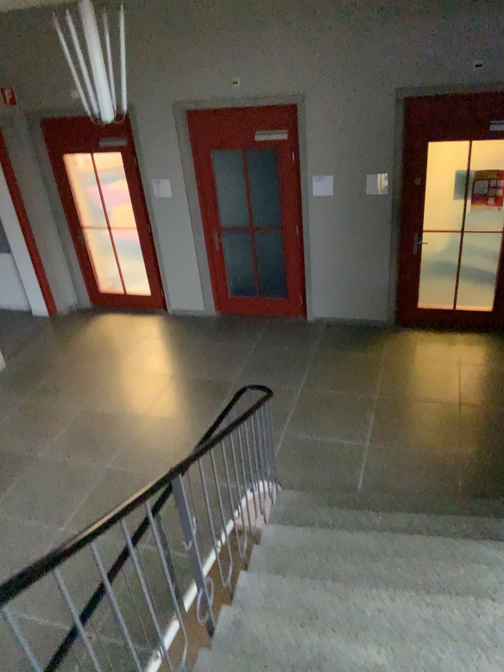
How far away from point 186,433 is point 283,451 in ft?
2.84

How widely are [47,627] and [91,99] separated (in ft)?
10.7

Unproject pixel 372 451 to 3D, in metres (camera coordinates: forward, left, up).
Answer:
(4.57, -1.00, -1.01)

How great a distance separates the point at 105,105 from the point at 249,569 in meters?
2.94

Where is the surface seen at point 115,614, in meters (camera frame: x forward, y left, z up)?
(2.36, 0.57, -1.21)

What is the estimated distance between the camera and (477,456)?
14.4 ft

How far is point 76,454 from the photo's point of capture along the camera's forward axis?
490 cm

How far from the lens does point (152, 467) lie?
459 cm

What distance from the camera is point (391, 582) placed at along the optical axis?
2.78 meters

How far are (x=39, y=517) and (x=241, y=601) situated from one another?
2321mm

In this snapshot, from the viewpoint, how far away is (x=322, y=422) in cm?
496

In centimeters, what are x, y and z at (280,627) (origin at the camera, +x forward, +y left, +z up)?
(244, -13, -131)

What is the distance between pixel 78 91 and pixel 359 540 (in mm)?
3292

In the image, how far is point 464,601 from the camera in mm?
2615

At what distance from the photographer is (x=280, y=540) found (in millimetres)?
3303

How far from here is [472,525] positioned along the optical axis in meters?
3.59

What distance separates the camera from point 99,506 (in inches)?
169

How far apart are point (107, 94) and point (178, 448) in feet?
9.11
